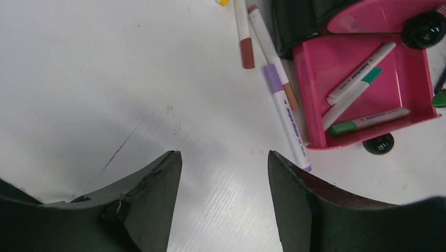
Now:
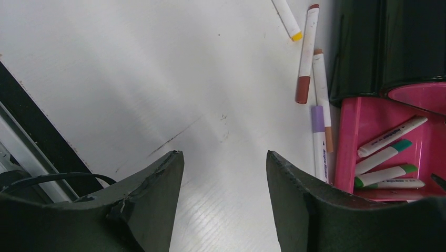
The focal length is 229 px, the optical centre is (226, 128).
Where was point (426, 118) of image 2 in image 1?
[394, 42]
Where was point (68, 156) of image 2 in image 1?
[14, 198]
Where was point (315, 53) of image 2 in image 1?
[249, 11]
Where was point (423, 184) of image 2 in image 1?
[408, 111]
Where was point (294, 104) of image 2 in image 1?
[243, 71]
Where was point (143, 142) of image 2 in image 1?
[91, 160]
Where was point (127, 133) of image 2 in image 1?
[70, 155]
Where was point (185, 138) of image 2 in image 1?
[135, 142]
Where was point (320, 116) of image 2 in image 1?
[274, 75]
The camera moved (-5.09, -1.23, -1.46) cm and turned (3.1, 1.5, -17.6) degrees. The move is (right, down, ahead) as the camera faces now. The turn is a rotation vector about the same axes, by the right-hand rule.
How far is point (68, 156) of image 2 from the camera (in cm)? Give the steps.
Same point in image 1: (14, 198)
Lens distortion: small
With the camera's turn undone = (14, 198) rotated by (-3.1, -1.5, 17.6) degrees = (-13, 142)
Parallax in x = -13 - 68 = -81 px
Pixels from centre = -13 - 226 = -239 px
Depth = (focal length * move right - pixels from centre * move ahead) / parallax = (229 * (-5.09) - (-239) * (-1.46)) / (-81) = (-1165.61 - 348.94) / (-81) = -1514.55 / (-81) = 18.7 cm
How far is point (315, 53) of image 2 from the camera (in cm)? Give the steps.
Same point in image 1: (249, 11)
Lens distortion: small
With the camera's turn undone = (249, 11) rotated by (-3.1, -1.5, 17.6) degrees = (274, 38)
Parallax in x = 274 - 315 = -41 px
Pixels from centre = 274 - 226 = 48 px
Depth = (focal length * move right - pixels from centre * move ahead) / parallax = (229 * (-5.09) - 48 * (-1.46)) / (-41) = (-1165.61 - (-70.08)) / (-41) = -1095.53 / (-41) = 26.7 cm
